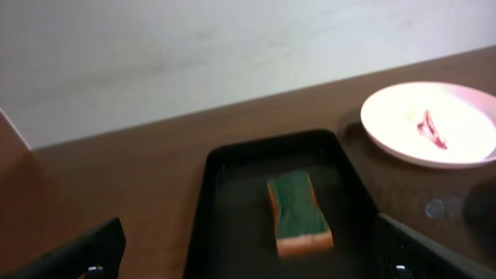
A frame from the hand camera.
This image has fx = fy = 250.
Prompt: to point at the black tray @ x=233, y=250 how must the gripper move in left right and up down
(in centimeters) A rough figure will do. Count right and down as positive.
Response: (-2, +16)

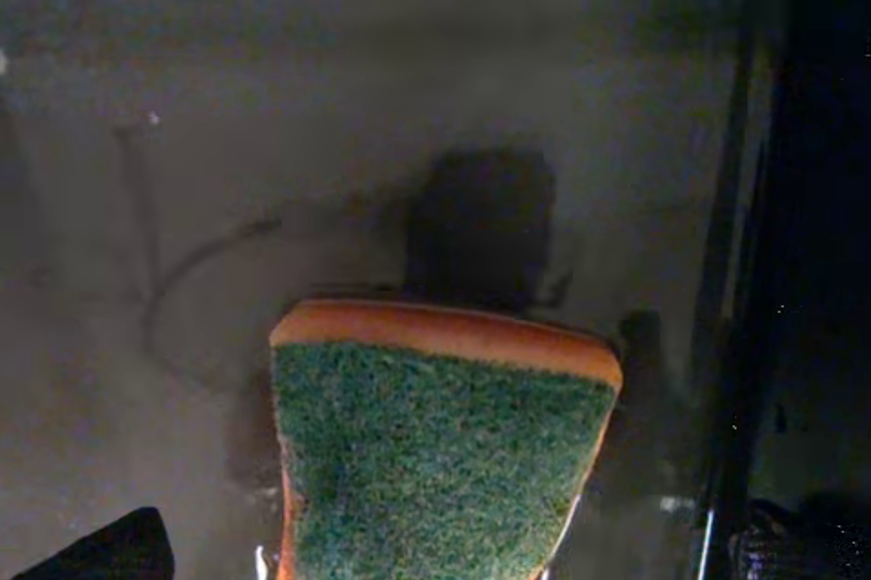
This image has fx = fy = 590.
Prompt: to point at the sponge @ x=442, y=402 how must the gripper move in left right and up down
(in centimeters) A rough figure will do. Use signs: + is right and down.
Response: (+0, -2)

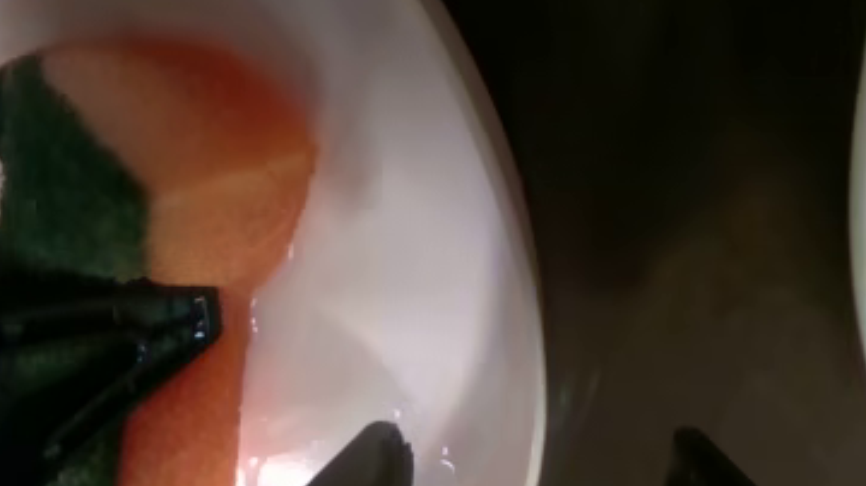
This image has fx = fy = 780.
Prompt: to point at the sponge how must the gripper move in left right and up down
(in centimeters) A rough figure will do. Count right and down as positive.
Response: (-5, -3)

